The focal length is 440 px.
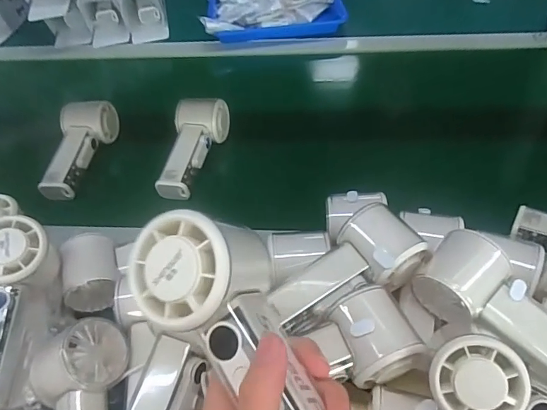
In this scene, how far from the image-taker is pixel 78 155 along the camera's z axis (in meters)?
0.559

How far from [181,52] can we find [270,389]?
0.761 meters

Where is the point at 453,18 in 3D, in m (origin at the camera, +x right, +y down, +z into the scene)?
(0.350, -0.362, 0.859)

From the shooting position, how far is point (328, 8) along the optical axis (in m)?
0.840

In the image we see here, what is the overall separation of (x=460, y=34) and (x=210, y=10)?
1.525 feet

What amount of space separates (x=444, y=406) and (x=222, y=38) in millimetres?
702

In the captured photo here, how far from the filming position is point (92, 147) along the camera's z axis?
584 mm

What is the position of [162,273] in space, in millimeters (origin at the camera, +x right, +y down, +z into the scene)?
(-53, 33, 211)

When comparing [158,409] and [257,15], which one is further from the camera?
[257,15]

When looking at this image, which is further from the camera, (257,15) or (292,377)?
(257,15)

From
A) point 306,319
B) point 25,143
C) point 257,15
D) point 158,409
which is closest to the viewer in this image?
point 158,409

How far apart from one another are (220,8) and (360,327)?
71.9 cm

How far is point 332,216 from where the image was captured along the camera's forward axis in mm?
424

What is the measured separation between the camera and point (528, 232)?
433 millimetres

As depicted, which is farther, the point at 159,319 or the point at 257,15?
the point at 257,15

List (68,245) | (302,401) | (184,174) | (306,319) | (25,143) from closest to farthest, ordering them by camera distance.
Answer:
(302,401) → (306,319) → (68,245) → (184,174) → (25,143)

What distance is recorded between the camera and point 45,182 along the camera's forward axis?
1.747 ft

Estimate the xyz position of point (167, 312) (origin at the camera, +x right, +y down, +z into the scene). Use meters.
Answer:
(-0.051, 0.051, 0.212)

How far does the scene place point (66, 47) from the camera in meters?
0.821

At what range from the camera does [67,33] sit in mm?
880

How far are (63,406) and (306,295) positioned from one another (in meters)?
0.198

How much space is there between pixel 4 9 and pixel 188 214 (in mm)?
898

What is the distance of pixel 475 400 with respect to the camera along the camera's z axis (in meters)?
0.274
